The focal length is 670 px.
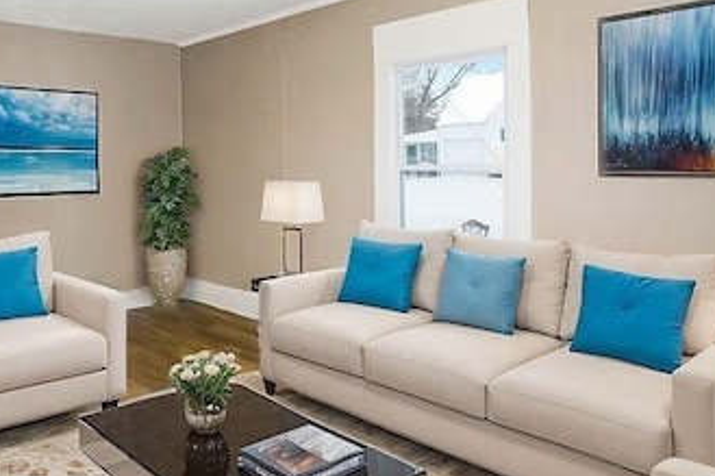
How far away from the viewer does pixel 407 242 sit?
3943mm

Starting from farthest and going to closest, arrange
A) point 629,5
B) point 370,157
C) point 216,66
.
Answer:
point 216,66 → point 370,157 → point 629,5

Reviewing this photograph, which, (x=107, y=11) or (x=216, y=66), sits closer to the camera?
(x=107, y=11)

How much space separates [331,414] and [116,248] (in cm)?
292

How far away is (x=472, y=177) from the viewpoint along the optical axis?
14.1 feet

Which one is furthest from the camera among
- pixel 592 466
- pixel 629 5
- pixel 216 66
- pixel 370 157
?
pixel 216 66

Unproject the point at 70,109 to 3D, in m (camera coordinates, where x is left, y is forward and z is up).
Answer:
(2.41, 5.19, 1.07)

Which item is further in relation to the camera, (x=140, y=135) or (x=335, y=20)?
(x=140, y=135)

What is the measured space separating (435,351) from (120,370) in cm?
159

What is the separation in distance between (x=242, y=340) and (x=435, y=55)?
2.45 metres

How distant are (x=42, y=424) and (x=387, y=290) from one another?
6.40 feet

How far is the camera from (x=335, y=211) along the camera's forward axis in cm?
487

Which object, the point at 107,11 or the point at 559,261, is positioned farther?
the point at 107,11

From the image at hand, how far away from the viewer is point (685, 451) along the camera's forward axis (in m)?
2.51

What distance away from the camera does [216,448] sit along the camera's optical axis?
2.20 metres

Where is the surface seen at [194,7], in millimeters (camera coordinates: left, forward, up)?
(1210, 4699, 1723)

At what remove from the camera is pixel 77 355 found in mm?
3175

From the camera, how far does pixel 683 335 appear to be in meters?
3.08

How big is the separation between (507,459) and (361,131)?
2.43 metres

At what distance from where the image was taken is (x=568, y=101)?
3.71 metres

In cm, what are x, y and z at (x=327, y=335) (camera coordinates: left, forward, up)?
(17, 347, -48)

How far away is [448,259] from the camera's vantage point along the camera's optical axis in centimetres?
366

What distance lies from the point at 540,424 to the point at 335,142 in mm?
2605
